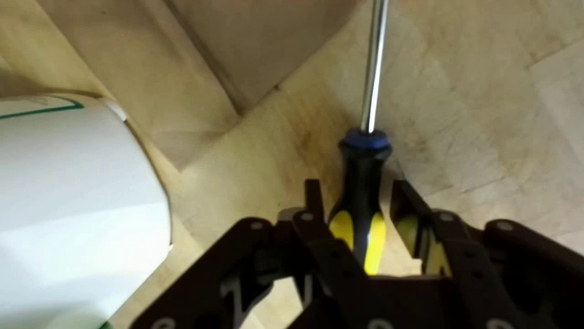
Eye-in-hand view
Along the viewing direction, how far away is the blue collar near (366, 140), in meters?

About 0.151 m.

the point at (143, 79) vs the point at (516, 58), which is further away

That would be the point at (143, 79).

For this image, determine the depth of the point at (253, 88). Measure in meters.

Approximately 0.171 m.

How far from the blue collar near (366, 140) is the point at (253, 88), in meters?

Around 0.063 m, point to point.

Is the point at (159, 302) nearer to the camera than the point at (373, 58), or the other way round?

The closer one is the point at (159, 302).

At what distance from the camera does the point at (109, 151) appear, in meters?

It's roughly 0.200 m from the lens.

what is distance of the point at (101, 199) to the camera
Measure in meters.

I'd say 0.190 m.

